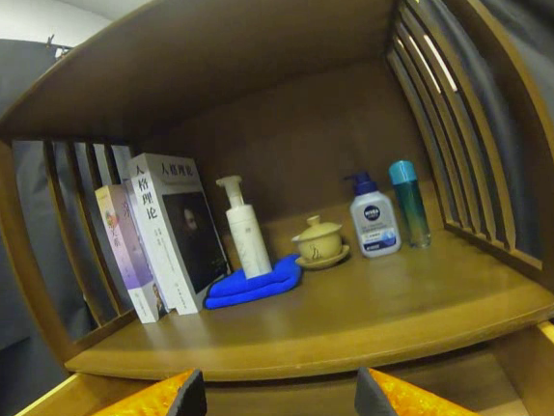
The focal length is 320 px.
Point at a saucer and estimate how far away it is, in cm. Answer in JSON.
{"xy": [325, 263], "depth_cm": 46.6}
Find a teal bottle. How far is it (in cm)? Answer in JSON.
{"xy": [409, 202], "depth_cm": 41.6}
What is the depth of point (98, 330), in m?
0.393
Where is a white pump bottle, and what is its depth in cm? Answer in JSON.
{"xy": [245, 228], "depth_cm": 47.0}
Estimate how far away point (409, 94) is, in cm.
41.8
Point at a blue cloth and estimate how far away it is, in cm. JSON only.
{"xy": [253, 283], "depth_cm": 42.3}
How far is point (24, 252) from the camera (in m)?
0.300
